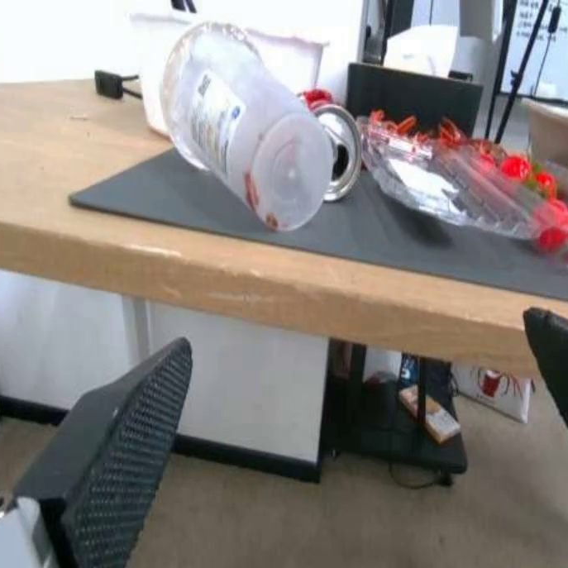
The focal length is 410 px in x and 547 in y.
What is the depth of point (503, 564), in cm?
97.2
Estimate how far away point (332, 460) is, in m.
1.146
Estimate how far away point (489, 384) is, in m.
1.398
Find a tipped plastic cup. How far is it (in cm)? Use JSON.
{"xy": [243, 125], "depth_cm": 22.5}
